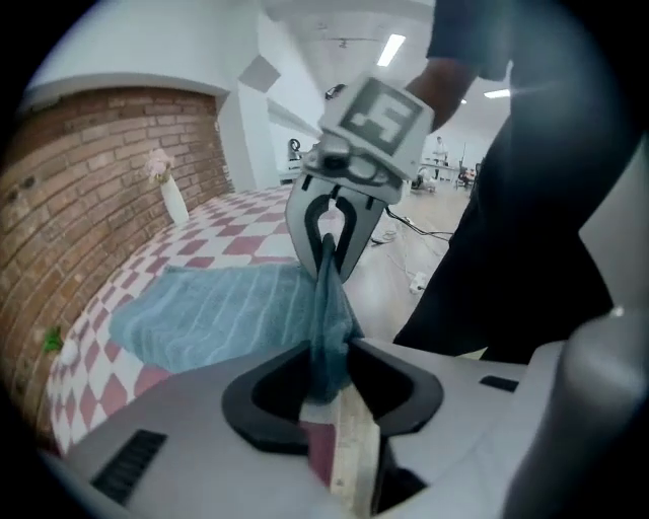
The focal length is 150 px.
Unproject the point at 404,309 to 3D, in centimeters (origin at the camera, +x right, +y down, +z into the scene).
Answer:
(53.6, 33.3, 99.3)

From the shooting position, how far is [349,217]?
0.154 meters

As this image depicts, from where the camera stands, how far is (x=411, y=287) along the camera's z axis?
112.3 cm

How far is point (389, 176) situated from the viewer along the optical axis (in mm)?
131

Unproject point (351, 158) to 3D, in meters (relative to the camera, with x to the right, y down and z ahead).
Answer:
(0.021, -0.093, 0.121)

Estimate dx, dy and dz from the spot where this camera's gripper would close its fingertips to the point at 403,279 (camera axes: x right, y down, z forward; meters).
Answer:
(0.624, 0.088, 1.104)

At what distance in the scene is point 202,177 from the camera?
69.1 cm

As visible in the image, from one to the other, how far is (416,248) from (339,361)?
1.750 m

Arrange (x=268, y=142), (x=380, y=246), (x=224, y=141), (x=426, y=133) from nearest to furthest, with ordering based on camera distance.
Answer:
(x=426, y=133) → (x=224, y=141) → (x=268, y=142) → (x=380, y=246)

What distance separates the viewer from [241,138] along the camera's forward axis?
763 mm

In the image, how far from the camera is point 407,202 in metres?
2.782

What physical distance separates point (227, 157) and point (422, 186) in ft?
14.231

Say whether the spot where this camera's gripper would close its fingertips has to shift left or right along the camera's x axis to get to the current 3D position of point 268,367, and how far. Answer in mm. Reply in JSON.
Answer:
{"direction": "left", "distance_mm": 38}

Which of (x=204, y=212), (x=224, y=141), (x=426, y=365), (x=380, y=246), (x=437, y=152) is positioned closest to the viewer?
(x=426, y=365)

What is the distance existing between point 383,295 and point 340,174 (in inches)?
43.54

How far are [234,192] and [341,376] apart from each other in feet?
4.304

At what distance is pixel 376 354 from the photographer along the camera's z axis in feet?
0.266

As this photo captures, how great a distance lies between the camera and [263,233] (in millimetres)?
328

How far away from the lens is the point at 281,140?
165.6cm

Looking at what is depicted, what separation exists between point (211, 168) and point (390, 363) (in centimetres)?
121.6

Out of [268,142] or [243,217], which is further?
[268,142]

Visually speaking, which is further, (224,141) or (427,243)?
(427,243)

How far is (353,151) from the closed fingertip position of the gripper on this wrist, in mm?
150

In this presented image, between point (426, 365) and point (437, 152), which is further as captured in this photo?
point (437, 152)

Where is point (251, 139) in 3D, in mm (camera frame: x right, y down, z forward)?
(-529, -858, 828)

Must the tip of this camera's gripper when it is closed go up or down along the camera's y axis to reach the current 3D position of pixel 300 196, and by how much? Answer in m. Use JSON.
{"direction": "up", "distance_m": 0.119}

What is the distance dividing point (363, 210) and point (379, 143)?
6.2 cm
